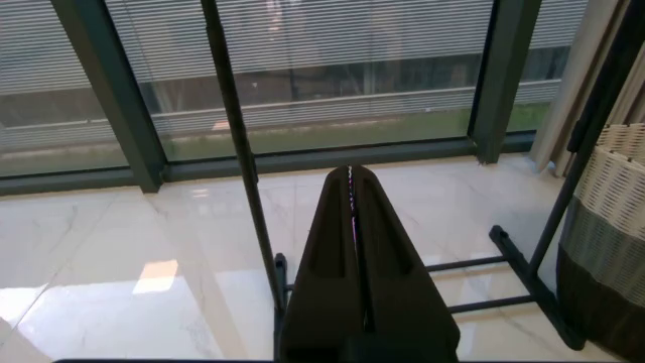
Prompt: Estimate, in the real 3D scene, the distance from the spot at pixel column 522, row 55 to the spot at pixel column 411, row 196.
Options: 0.68 meters | 0.48 meters
Response: 0.68 meters

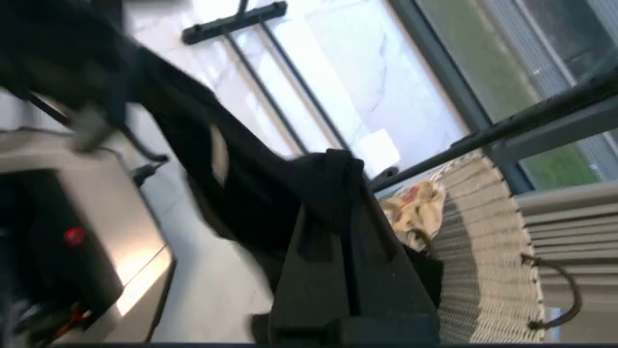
Prompt: Estimate, in the real 3D scene, the distance from the spot at pixel column 182, row 208 to the spot at pixel column 551, row 54.
Options: 1.40 meters | 0.82 meters | 2.41 meters
Response: 1.40 meters

